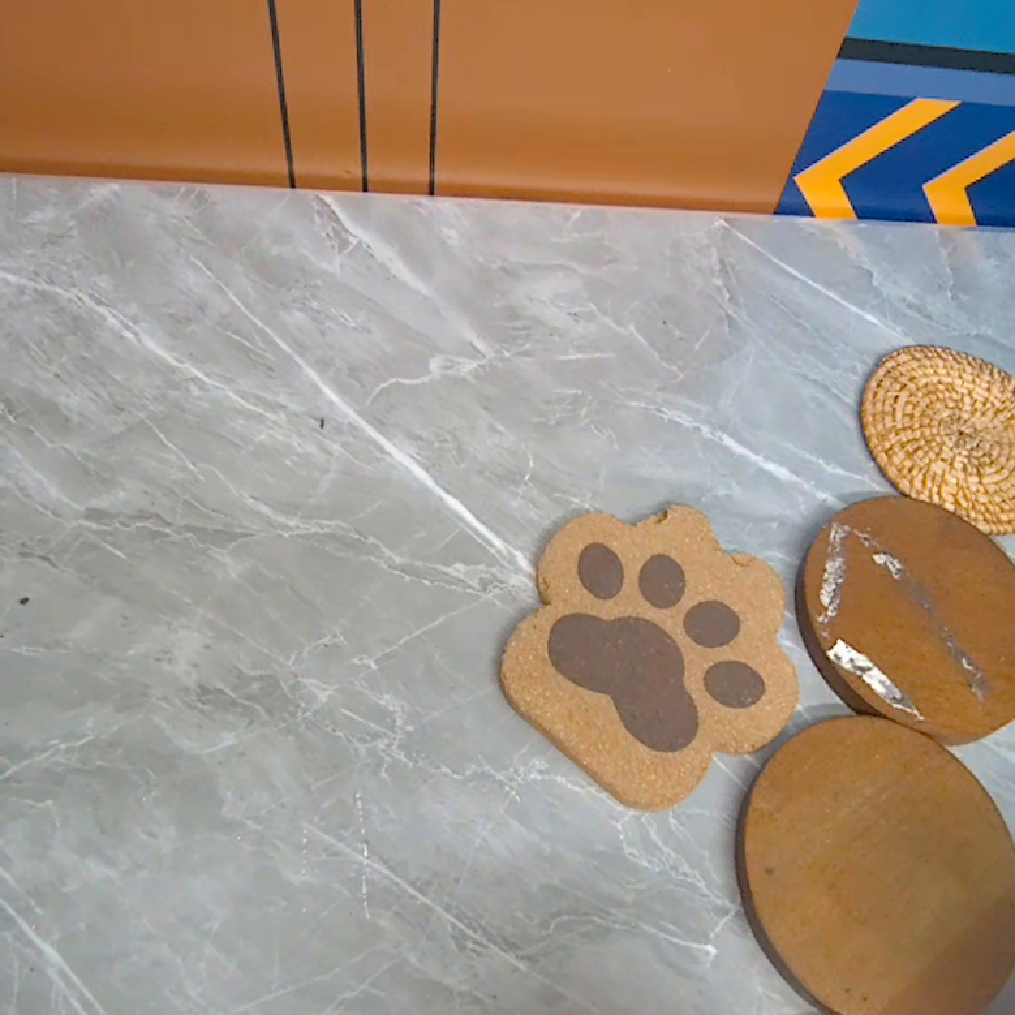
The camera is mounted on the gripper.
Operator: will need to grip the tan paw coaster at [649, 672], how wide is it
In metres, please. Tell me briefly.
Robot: A grasp on the tan paw coaster at [649, 672] requires a jaw opening of about 0.115m.
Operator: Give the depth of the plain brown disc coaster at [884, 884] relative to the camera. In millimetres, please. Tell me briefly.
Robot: The camera is separated from the plain brown disc coaster at [884, 884] by 325mm.
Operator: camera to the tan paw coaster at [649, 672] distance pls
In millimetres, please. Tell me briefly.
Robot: Along the camera's viewing axis, the tan paw coaster at [649, 672] is 348mm out.
